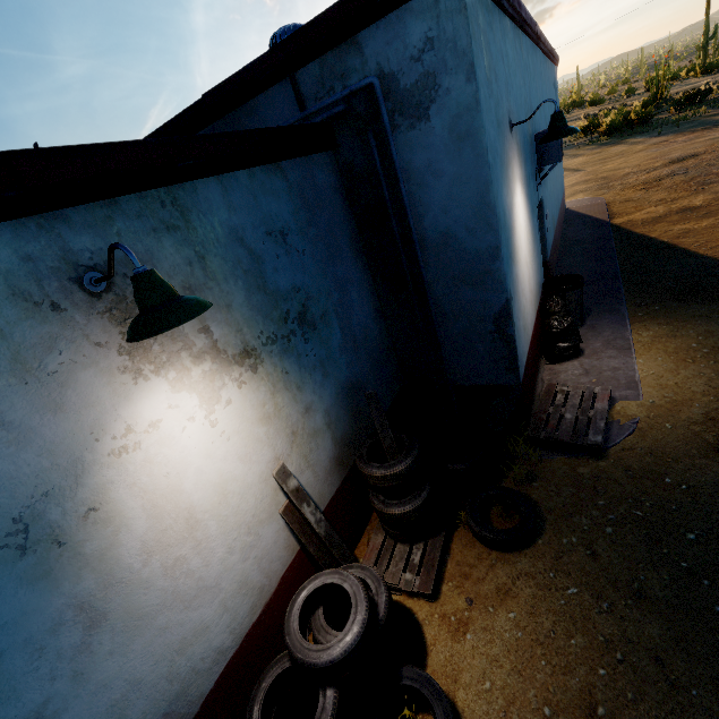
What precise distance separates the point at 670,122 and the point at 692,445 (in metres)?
34.3

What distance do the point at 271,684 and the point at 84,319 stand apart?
290 cm

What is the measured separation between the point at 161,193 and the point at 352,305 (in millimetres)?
2313

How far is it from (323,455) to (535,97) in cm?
766

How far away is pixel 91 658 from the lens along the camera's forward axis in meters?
2.01

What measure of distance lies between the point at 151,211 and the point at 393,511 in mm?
3212

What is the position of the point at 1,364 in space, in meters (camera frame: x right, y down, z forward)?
(-1.73, 0.02, 1.74)

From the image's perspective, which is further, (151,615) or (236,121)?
(236,121)

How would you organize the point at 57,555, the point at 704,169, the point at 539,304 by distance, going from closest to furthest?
the point at 57,555
the point at 539,304
the point at 704,169

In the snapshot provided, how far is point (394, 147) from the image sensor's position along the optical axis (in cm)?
368

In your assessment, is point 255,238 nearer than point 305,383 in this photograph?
Yes

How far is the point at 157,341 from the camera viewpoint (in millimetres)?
2374

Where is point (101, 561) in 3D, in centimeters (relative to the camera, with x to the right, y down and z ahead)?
(-148, 115, 207)

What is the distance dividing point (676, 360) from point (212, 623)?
652 centimetres

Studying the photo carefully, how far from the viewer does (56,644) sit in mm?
1887

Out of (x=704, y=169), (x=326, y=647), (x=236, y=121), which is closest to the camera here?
(x=326, y=647)

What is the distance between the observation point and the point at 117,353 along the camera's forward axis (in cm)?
217

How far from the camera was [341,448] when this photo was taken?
159 inches

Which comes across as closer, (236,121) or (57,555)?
(57,555)

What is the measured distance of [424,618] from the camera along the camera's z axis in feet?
10.9

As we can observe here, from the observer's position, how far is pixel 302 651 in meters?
2.53

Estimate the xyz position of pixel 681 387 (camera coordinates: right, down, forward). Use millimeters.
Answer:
(4223, 372, 4771)

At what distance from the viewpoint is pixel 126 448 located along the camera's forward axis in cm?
220
